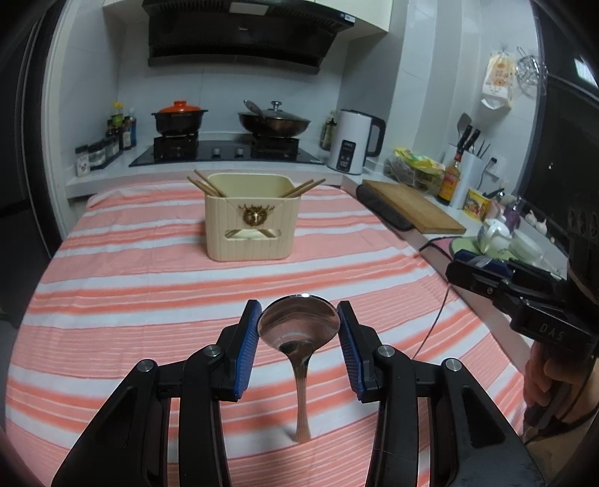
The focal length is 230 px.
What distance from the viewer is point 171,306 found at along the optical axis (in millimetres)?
297

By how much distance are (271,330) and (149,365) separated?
58 millimetres

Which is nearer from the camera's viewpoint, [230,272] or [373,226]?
[230,272]

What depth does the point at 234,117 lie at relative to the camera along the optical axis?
3.492 feet

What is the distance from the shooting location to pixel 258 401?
21.4cm

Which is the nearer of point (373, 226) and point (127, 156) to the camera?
point (373, 226)

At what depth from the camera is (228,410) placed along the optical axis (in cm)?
19.8

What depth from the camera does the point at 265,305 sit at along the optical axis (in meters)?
0.334

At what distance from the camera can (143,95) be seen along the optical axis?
0.797m

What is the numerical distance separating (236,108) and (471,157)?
1.139 metres

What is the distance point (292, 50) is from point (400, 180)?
805 mm

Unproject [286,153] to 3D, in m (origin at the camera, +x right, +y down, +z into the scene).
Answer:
(-0.048, -0.406, 0.932)

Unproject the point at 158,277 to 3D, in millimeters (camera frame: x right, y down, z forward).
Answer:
(-232, 48, 334)

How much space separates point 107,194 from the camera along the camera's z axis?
1.640 feet

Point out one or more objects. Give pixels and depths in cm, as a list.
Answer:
- pink-and-white striped cloth (149, 299): 29.3 cm
- cream utensil holder (253, 220): 36.6 cm
- steel spoon (299, 326): 10.5 cm

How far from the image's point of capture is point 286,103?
110.3 cm

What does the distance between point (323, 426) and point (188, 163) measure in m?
0.790
